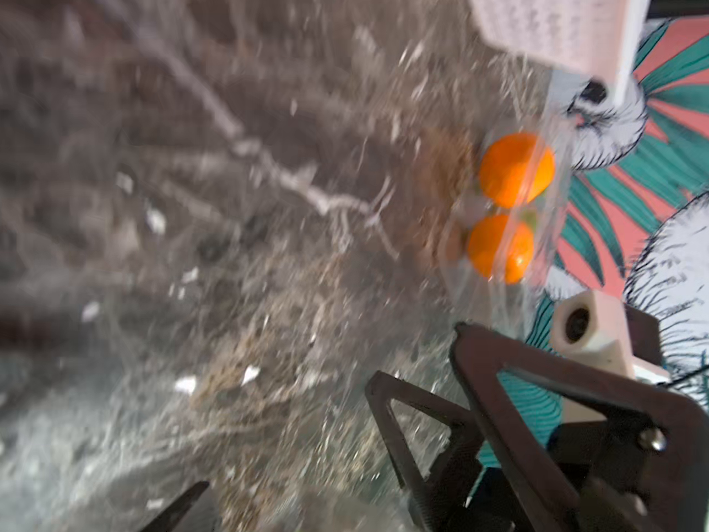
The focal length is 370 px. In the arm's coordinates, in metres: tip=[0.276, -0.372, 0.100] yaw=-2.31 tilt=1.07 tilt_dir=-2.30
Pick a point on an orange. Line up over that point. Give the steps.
Orange: pixel (508, 155)
Spot straight below the gripper: (187, 390)
Gap right in the image ≈ 0.275 m
Gap up in the image ≈ 0.045 m
Image right, in the arm's axes = (cos(yaw), sin(yaw)) = (cos(-2.31), sin(-2.31)) = (-0.674, -0.739)
Image up, in the arm's axes = (-sin(yaw), cos(yaw)) = (0.739, -0.674)
Move = gap right · image right + gap up · image up = 0.275 · (-0.674, -0.739) + 0.045 · (0.739, -0.674) = (-0.152, -0.234) m
Target = tip + move = (0.276, -0.372) + (-0.152, -0.234) = (0.124, -0.606) m
Distance to move = √((-0.152)² + (-0.234)²) = 0.279 m
Lined up before the move (within 0.02 m)? 0.279 ≥ 0.02, so no
